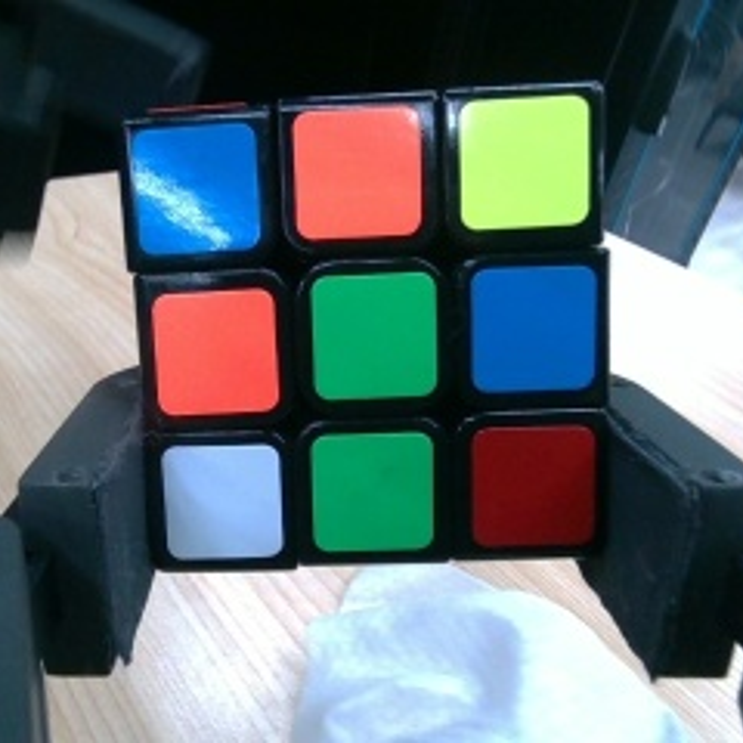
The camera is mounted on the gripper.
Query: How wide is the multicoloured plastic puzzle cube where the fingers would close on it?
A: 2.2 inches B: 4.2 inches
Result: A
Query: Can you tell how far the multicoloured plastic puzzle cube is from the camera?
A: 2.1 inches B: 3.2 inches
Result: B
